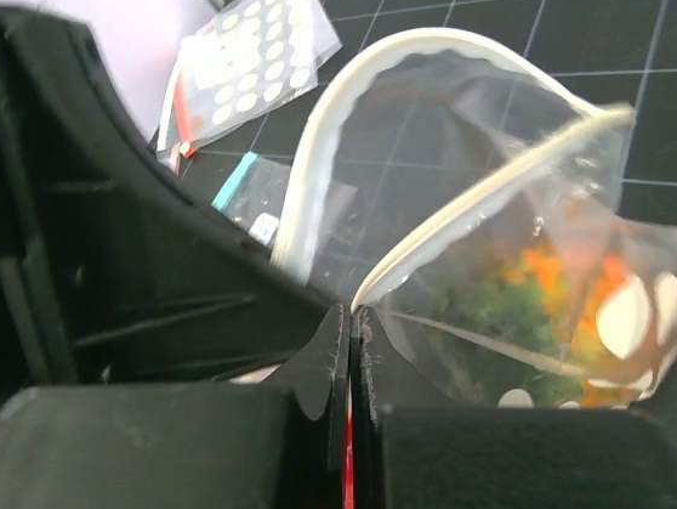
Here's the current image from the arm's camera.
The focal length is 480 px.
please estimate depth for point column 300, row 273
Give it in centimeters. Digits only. 15.1
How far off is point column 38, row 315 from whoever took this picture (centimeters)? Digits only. 11.4
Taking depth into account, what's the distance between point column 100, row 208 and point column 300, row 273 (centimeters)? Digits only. 5.9
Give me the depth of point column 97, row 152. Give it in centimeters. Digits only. 11.1
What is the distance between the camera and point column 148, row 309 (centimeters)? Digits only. 13.5
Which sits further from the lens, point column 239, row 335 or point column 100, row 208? point column 239, row 335
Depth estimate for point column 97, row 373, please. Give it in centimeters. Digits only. 13.0
